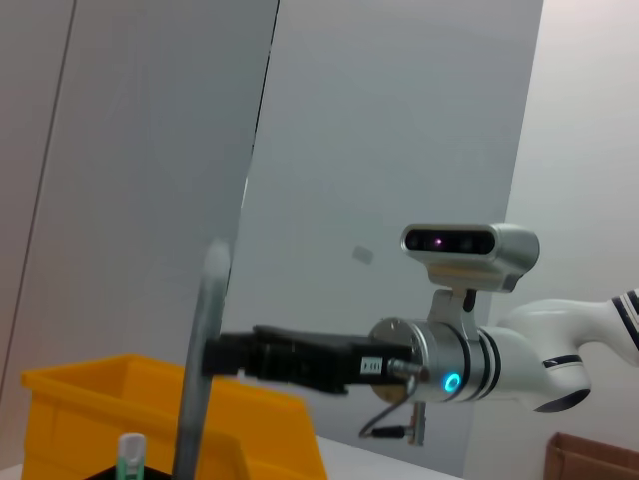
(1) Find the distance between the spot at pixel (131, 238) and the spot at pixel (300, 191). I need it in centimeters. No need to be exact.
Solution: 32 cm
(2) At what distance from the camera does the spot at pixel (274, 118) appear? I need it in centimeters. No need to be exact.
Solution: 95 cm
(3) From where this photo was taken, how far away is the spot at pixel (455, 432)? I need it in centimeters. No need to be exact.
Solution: 90 cm
